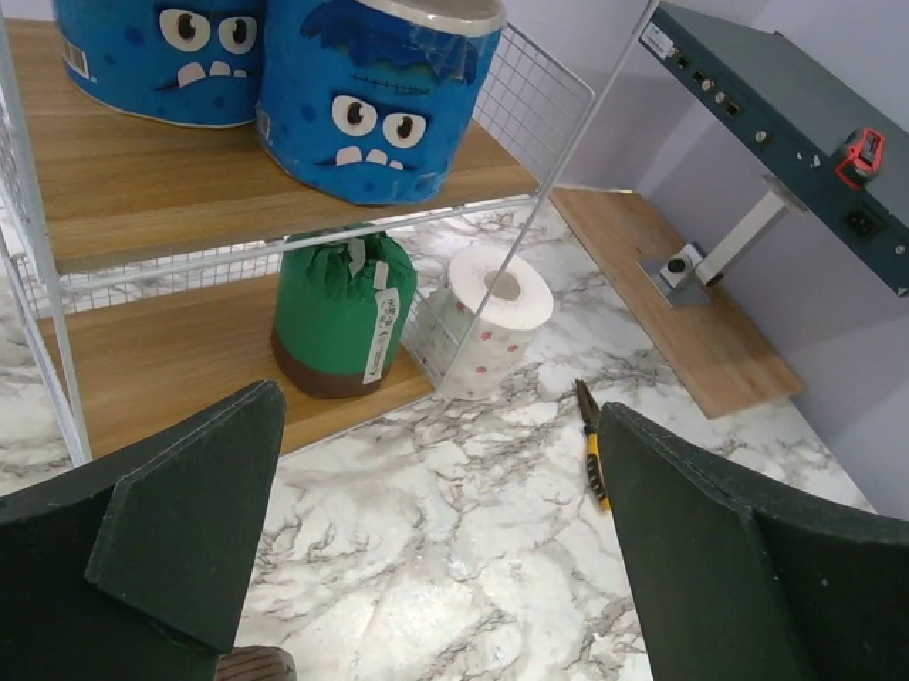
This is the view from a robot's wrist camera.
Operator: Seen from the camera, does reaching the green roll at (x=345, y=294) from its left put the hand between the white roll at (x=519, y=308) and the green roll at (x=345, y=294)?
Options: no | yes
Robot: no
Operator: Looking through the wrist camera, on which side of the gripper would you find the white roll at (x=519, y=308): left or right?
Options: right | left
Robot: right
